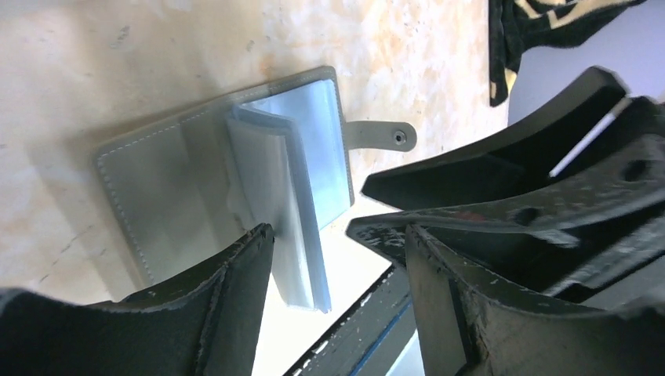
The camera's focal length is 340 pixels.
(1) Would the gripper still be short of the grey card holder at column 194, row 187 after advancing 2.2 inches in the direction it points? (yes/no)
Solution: No
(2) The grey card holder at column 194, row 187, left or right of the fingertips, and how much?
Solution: Left by 7.1 centimeters
